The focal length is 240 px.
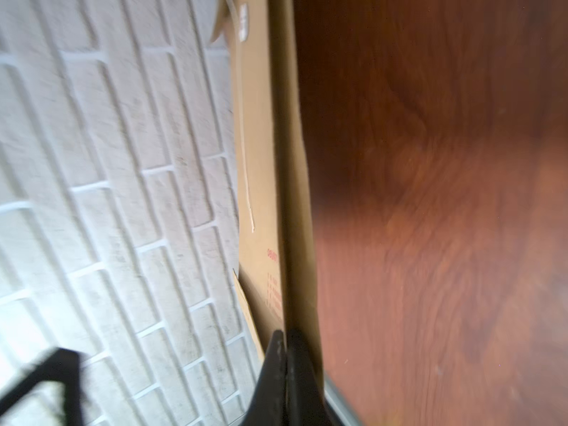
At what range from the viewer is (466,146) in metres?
0.110

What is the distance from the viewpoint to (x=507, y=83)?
92mm

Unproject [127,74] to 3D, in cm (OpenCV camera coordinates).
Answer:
(-22.1, -18.3, 34.0)

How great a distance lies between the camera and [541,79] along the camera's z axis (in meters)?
0.083

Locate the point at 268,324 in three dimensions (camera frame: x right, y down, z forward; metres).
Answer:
(-0.008, 0.052, 0.121)

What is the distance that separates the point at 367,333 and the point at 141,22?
0.462 m

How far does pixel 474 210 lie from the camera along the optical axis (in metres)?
0.114

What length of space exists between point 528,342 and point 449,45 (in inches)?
5.28

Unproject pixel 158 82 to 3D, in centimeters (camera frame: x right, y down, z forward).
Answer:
(-18.7, -18.2, 36.0)

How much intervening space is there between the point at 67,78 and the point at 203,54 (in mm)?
181

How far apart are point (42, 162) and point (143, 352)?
34.2cm

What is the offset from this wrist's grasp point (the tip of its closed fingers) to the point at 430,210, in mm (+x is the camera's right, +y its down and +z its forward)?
(80, -51, 38)

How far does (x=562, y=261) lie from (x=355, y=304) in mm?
152

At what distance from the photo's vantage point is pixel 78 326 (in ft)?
1.310

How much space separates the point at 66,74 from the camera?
12.25 inches

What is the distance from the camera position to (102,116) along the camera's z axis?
34.0 centimetres

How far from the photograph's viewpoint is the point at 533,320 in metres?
0.107

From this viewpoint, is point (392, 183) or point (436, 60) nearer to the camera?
point (436, 60)

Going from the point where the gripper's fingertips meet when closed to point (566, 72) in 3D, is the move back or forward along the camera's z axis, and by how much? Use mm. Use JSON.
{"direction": "back", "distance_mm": 18}

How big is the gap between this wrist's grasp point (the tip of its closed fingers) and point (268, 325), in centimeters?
3.0

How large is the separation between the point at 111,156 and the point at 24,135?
3.58 inches

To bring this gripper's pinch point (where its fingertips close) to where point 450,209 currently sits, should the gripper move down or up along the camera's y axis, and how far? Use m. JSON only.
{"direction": "up", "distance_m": 0.051}

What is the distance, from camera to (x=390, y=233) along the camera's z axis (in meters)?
0.164

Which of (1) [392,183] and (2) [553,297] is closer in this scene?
(2) [553,297]

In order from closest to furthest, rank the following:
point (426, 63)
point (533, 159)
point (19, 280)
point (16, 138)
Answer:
1. point (533, 159)
2. point (426, 63)
3. point (16, 138)
4. point (19, 280)

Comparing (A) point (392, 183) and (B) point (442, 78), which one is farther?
(A) point (392, 183)

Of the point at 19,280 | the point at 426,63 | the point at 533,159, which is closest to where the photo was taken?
the point at 533,159
